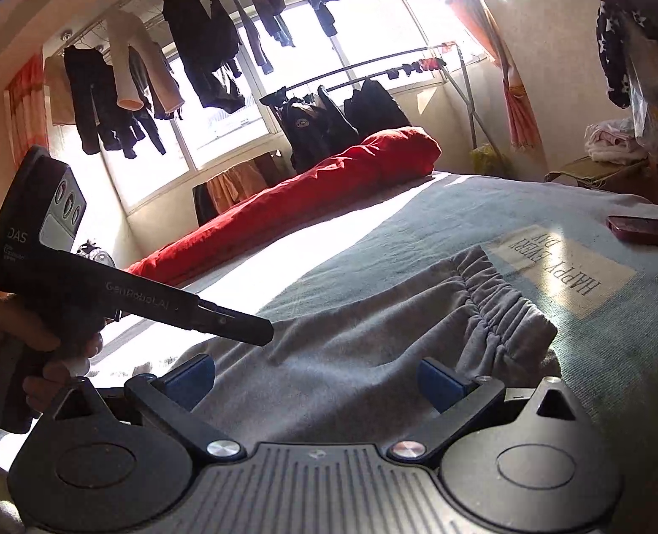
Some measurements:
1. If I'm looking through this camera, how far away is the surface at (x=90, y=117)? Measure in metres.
That's 1.331 metres.
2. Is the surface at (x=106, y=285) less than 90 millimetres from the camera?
Nope
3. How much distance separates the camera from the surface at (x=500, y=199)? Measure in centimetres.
The surface at (x=500, y=199) sits about 41.8 centimetres away.
